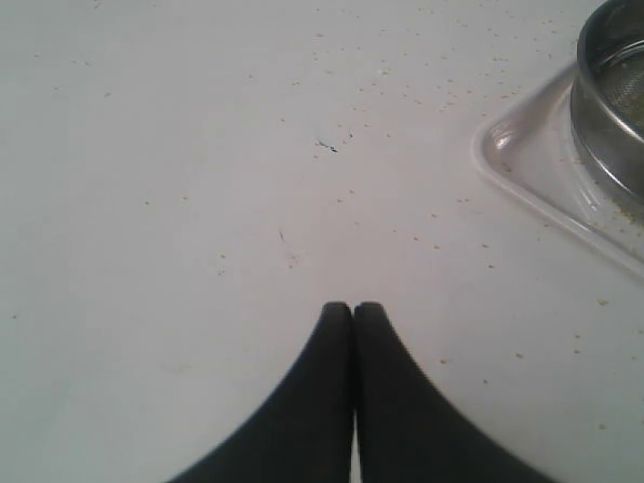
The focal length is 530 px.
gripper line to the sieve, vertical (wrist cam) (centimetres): up 2.3
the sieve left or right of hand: right
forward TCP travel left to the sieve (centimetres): 23.5
